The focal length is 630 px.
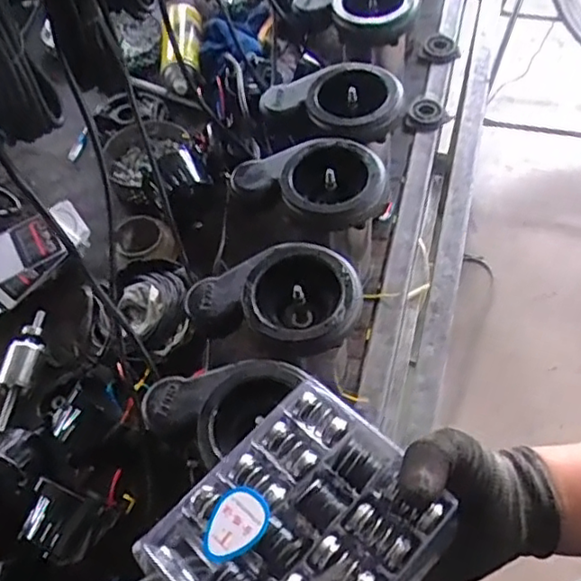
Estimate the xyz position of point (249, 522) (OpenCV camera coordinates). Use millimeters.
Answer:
(-26, 144, 385)

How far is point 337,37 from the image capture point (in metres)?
0.91

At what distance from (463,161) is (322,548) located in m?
0.72

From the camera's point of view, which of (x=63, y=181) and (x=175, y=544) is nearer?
(x=175, y=544)

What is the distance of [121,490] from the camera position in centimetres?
65.5

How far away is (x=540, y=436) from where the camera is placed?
1536mm

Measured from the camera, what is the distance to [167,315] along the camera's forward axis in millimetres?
766

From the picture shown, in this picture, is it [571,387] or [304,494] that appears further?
[571,387]

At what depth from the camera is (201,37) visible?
1.11 meters

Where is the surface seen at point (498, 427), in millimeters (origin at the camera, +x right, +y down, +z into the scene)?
(516, 339, 1536)

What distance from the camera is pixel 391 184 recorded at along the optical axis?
93.2 cm

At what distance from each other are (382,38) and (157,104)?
382 millimetres

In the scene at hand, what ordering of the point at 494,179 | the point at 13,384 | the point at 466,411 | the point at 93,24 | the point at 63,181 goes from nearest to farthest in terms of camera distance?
the point at 93,24
the point at 13,384
the point at 63,181
the point at 466,411
the point at 494,179

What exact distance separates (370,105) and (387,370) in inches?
12.94

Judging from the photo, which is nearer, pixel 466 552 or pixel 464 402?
pixel 466 552

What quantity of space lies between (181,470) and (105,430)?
0.09 meters

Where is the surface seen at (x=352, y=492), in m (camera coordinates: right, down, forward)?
(0.041, 0.132, 0.405)

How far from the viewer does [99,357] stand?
2.541 feet

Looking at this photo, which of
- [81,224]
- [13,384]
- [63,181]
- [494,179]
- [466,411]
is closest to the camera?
[13,384]

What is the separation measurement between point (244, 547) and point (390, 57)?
74.4 centimetres

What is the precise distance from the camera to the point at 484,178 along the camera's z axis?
83.65 inches

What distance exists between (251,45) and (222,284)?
1.972ft

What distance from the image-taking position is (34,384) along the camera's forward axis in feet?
2.49
